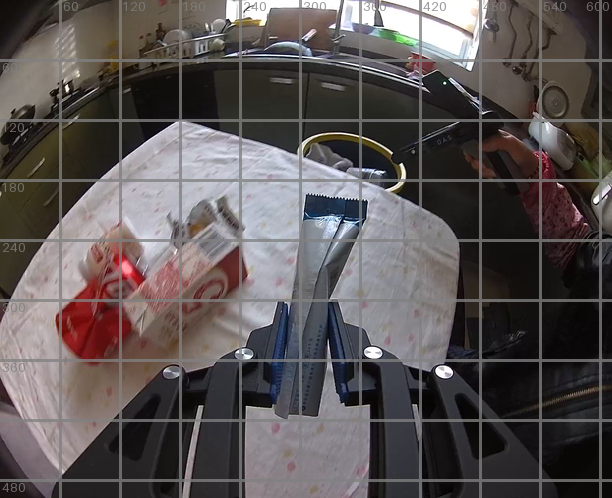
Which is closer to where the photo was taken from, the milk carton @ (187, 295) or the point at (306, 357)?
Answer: the point at (306, 357)
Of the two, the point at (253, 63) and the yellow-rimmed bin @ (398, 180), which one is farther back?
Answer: the point at (253, 63)
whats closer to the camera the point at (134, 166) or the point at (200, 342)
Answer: the point at (200, 342)
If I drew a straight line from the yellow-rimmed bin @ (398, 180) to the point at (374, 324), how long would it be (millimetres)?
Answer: 345 mm
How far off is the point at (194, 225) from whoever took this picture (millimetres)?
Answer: 234 mm
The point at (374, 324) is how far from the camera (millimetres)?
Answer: 213 mm
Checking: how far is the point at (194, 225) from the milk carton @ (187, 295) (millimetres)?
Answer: 96 mm
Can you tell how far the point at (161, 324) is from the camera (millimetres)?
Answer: 156 mm
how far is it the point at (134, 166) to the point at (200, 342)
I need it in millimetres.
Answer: 331 mm
